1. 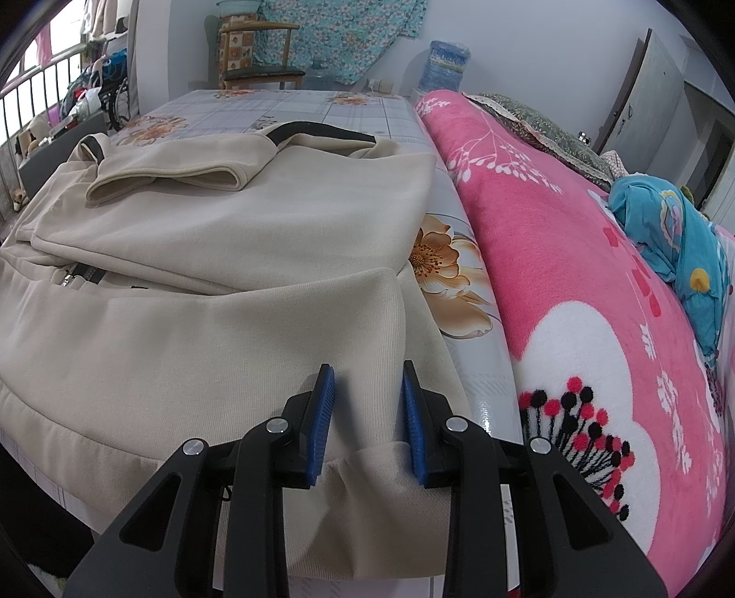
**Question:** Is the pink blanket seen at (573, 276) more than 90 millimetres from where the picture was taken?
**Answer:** Yes

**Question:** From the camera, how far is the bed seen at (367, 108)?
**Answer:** ~440 millimetres

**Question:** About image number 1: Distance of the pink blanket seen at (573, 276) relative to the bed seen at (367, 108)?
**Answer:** ~461 millimetres

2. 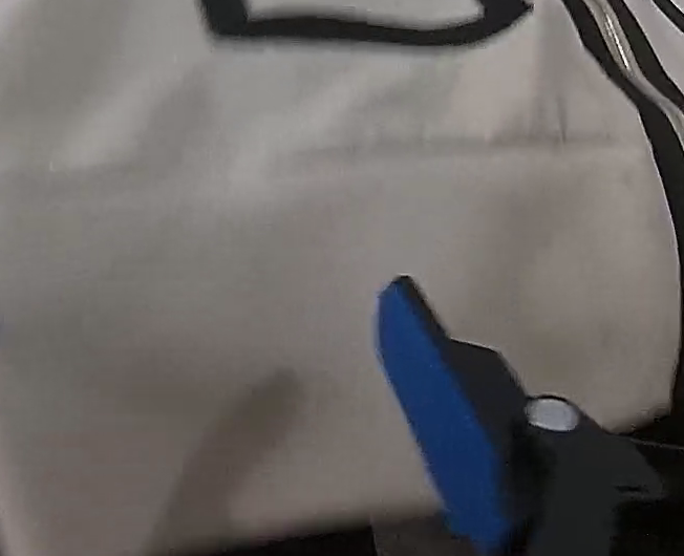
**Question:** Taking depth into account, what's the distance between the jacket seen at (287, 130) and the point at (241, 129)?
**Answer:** ~12 millimetres

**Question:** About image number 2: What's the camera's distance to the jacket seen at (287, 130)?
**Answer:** ~163 millimetres

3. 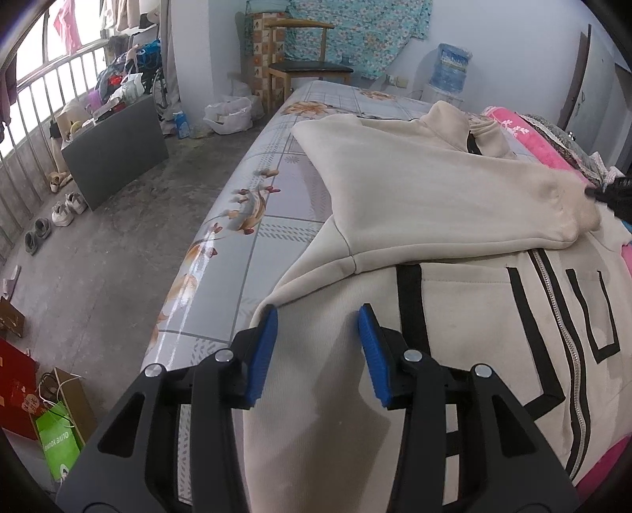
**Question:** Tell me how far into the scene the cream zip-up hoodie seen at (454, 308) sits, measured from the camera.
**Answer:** ~136 millimetres

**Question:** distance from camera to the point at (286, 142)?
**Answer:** ~261 millimetres

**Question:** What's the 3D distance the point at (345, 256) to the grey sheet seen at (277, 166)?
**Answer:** ~130 millimetres

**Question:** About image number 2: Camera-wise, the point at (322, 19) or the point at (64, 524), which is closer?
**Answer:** The point at (64, 524)

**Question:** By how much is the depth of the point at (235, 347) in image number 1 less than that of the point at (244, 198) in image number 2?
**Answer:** 29 millimetres

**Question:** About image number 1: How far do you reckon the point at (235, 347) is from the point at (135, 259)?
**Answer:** ~96 millimetres

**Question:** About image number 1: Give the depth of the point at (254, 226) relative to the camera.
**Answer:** ~156 millimetres

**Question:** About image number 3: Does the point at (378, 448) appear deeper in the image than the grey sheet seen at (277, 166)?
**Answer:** No

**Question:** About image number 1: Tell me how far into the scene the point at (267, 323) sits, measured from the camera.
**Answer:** ~130 millimetres

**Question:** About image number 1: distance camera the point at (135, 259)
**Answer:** ~134 millimetres

